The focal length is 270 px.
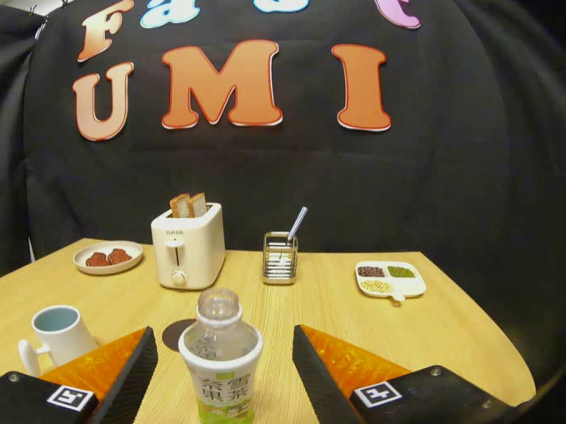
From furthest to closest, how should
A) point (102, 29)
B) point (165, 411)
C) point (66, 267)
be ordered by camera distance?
point (102, 29), point (66, 267), point (165, 411)

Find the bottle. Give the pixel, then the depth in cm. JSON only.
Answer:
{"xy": [220, 363], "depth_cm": 15.0}

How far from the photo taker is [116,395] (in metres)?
0.063

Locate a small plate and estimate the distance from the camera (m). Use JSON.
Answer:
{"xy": [108, 256], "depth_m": 0.593}

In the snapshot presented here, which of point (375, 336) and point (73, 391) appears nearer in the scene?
point (73, 391)

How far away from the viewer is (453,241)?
0.748 metres

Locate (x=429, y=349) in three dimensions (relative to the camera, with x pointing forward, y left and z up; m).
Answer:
(0.343, -0.255, -0.245)

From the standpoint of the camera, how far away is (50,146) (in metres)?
0.740

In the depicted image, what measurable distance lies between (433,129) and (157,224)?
0.779 m

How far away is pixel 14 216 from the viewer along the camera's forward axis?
2.295ft

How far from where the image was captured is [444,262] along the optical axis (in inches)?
30.13

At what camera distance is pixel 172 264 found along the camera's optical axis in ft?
1.619

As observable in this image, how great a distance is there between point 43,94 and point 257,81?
2.905ft

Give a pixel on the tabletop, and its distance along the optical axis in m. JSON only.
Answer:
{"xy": [434, 326], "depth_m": 0.402}

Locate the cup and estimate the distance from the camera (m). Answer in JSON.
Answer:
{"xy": [59, 336], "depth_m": 0.215}

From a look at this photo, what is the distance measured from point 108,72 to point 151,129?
331 millimetres

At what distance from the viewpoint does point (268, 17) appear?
24.34 inches

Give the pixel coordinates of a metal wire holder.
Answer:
(280, 256)

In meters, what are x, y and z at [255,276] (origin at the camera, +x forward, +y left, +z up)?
(0.586, 0.057, -0.162)

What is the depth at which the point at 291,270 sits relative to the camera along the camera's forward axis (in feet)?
1.857

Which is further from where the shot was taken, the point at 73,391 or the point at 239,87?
the point at 239,87

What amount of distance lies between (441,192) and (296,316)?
0.588m

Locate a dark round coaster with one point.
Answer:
[177, 334]
